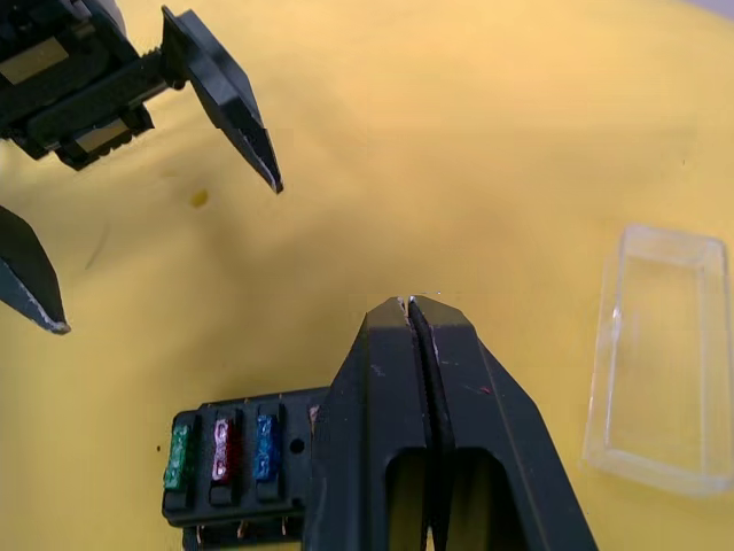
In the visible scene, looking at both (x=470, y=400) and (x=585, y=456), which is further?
(x=585, y=456)

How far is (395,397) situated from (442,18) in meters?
0.32

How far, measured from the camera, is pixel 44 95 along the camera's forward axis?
6.08 inches

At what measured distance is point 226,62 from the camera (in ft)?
0.53

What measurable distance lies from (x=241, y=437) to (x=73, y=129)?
0.13 m

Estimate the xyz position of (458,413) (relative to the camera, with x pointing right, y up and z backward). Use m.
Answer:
(0.013, -0.019, -0.062)

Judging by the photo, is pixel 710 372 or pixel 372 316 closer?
pixel 372 316

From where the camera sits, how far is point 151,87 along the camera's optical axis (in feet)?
0.57

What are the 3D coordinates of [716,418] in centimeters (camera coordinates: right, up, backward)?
(11.8, -4.8, -14.9)

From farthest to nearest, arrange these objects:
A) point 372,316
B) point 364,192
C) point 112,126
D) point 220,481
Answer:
1. point 364,192
2. point 112,126
3. point 220,481
4. point 372,316

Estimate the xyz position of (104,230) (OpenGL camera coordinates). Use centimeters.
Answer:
(-14.2, 2.4, -24.6)

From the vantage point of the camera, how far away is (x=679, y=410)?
0.501 ft

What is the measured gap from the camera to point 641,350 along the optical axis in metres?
0.17

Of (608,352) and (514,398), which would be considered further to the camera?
(608,352)

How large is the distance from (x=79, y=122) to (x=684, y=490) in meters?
0.24

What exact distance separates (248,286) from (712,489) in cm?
19.0

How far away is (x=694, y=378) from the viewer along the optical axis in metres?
0.16

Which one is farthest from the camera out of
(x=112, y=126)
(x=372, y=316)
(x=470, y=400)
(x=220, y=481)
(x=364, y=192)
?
(x=364, y=192)

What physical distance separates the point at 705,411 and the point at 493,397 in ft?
0.43

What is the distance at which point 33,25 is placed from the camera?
0.14m

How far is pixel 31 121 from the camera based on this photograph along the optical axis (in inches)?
6.14

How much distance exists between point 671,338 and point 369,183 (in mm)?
150

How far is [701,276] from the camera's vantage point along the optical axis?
0.579 ft
